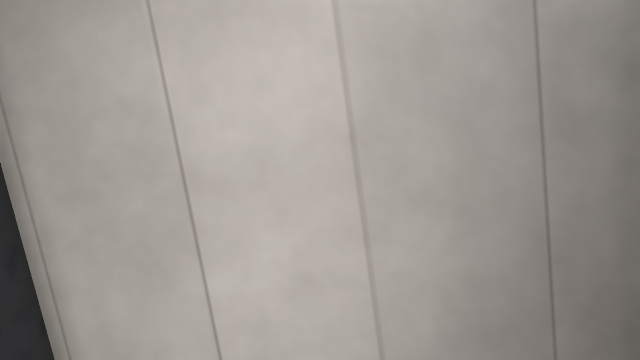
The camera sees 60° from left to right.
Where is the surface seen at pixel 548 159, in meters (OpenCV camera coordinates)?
(0.245, -0.022, 0.594)

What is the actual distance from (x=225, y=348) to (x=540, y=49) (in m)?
0.500

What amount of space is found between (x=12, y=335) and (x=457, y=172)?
545 millimetres

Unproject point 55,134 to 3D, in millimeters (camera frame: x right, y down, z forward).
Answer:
(-308, -53, 644)

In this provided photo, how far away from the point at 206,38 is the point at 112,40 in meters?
0.107

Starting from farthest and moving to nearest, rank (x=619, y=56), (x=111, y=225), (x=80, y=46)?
(x=111, y=225), (x=80, y=46), (x=619, y=56)

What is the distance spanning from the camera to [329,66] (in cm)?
59.5

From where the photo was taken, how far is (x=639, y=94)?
0.570 metres

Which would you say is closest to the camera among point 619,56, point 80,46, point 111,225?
point 619,56

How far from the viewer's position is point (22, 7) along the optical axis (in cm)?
61.3

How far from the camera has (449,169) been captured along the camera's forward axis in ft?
1.993

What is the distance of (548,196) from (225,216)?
36.3 cm

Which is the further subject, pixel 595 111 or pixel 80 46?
pixel 80 46

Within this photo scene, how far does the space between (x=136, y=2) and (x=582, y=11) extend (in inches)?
18.33

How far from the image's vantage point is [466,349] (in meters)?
0.655

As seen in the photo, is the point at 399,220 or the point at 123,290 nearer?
the point at 399,220

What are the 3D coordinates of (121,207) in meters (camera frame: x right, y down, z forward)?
(-0.236, 0.033, 0.657)

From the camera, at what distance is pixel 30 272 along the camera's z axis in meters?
0.689

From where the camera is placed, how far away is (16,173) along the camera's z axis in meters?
0.660

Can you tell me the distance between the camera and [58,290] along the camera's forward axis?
0.691 m

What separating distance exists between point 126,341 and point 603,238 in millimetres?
580

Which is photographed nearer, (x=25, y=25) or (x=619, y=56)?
(x=619, y=56)

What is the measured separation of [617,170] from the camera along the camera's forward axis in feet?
1.935
